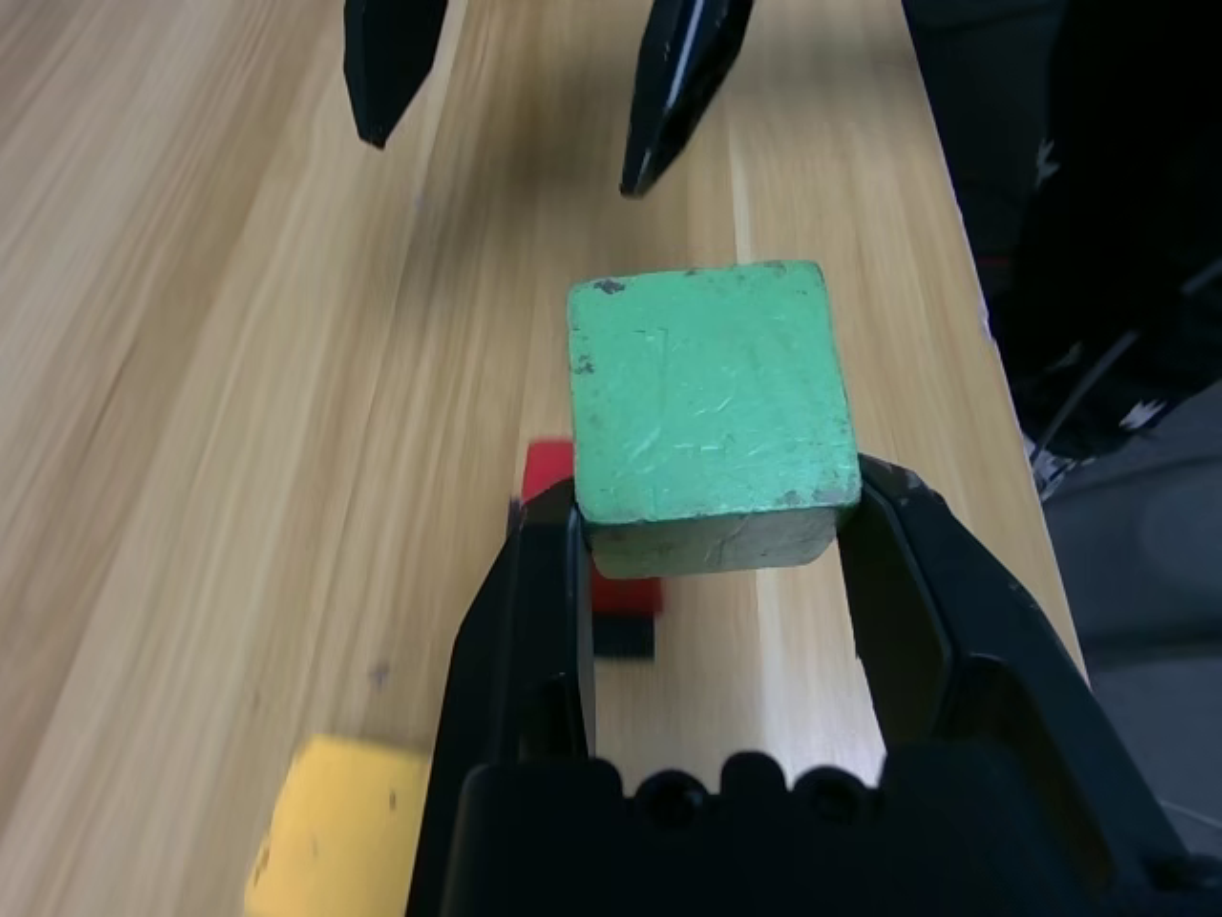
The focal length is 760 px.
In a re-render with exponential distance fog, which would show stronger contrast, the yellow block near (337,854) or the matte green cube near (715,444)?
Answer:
the matte green cube
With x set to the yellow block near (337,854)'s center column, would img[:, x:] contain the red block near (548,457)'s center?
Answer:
yes
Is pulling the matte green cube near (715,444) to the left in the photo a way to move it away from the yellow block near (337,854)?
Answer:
no
